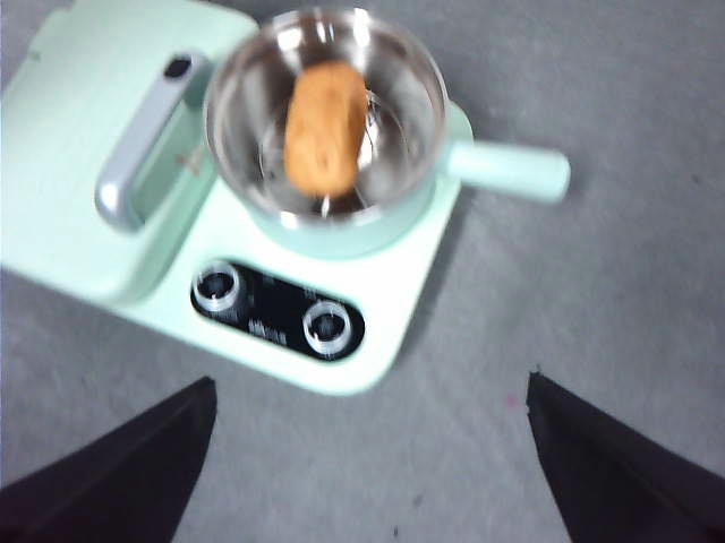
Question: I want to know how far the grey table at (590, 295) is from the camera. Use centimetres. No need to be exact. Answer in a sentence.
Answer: The grey table at (590, 295) sits about 43 centimeters away.

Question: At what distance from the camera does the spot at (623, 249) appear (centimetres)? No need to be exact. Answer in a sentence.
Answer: That's 44 centimeters.

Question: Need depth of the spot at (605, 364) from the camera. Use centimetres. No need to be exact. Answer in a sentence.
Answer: The spot at (605, 364) sits about 41 centimeters away.

